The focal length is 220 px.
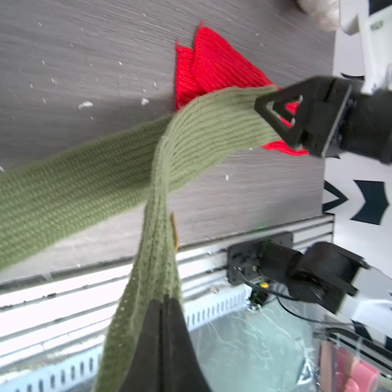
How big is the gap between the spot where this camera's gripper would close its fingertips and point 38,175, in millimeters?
195

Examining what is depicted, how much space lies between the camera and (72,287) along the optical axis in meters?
0.238

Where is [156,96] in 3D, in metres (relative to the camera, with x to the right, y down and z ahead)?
(-0.053, -0.126, 0.287)

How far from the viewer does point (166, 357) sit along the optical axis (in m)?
0.064

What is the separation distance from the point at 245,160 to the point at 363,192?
371 millimetres

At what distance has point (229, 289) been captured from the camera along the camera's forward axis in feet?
1.391

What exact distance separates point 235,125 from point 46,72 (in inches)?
10.86

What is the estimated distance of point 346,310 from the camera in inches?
13.83

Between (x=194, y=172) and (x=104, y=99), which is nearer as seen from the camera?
(x=104, y=99)

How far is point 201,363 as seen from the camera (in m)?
0.392

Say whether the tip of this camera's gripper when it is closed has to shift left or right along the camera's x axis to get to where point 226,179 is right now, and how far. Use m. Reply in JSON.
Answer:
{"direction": "right", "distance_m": 0.067}

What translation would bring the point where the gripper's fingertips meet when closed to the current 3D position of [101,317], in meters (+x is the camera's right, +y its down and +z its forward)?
(-0.103, 0.096, 0.170)

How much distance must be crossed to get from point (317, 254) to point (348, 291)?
0.057 meters

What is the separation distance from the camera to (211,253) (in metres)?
0.385

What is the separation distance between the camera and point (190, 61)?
12.39 inches

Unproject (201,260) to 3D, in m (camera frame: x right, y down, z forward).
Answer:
(0.005, 0.100, 0.373)

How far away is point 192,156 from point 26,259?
0.797ft

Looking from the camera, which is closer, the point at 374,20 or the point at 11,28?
the point at 11,28

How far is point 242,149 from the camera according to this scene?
1.349 feet

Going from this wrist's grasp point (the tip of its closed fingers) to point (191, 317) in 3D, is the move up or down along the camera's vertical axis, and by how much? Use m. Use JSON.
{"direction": "down", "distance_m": 0.137}

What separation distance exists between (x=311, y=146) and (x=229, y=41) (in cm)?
23.4

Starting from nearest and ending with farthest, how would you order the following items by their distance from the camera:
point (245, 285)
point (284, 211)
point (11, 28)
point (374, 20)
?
point (11, 28) < point (374, 20) < point (245, 285) < point (284, 211)

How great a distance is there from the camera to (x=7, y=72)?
17.8cm

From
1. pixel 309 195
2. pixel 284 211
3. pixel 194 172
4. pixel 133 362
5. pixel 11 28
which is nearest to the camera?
pixel 133 362

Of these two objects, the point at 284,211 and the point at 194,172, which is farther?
the point at 284,211

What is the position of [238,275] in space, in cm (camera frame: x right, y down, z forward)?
(7.2, 13.4, 42.2)

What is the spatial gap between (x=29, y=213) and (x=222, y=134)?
288mm
